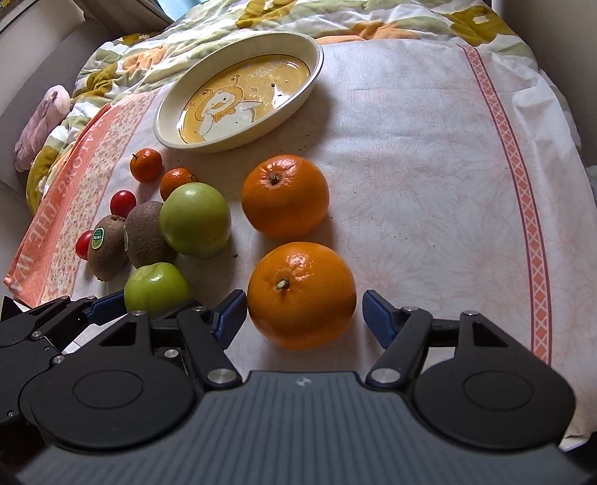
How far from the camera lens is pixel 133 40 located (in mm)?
1068

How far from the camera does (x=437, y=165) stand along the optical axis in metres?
0.195

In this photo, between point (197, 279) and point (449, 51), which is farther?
point (449, 51)

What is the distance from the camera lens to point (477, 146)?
191mm

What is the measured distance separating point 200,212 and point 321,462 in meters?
0.173

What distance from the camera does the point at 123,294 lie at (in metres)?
0.173

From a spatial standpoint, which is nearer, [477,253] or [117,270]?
[477,253]

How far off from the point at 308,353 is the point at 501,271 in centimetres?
14.0

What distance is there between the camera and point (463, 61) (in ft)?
0.753

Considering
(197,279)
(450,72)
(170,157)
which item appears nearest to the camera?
(197,279)

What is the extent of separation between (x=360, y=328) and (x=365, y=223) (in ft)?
0.237

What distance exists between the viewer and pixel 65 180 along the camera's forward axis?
1.158 feet

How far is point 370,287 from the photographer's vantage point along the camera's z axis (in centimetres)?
17.3

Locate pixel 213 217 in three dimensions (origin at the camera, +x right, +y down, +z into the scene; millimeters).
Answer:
(-61, -8, 186)

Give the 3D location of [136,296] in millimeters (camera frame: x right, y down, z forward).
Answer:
(-110, 45, 157)

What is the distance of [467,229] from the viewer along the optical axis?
0.553ft

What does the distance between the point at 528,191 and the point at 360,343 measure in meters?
0.173

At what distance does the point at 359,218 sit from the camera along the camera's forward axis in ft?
0.638

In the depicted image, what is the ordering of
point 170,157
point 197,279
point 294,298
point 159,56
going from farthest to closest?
1. point 159,56
2. point 170,157
3. point 197,279
4. point 294,298

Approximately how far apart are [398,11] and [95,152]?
0.802 meters

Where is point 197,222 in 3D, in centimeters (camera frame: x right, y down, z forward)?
(-7.2, -0.4, 18.3)

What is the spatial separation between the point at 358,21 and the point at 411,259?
73.2 centimetres

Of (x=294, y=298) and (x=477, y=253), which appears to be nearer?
(x=294, y=298)
